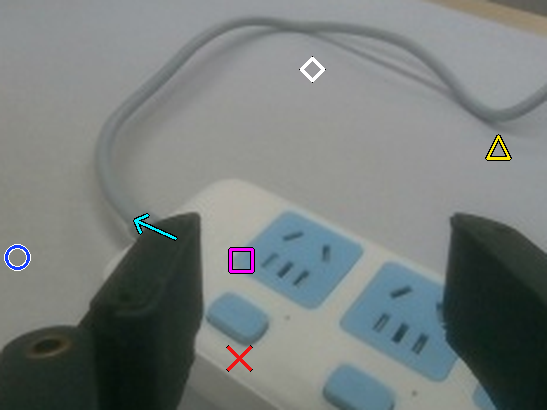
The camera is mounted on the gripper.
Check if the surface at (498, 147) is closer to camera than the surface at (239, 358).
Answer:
no
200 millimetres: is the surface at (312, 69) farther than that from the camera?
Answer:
yes
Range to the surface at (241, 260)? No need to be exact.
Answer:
173 millimetres
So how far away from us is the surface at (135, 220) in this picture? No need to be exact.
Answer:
201 millimetres
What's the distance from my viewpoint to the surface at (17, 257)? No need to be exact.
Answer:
208 millimetres
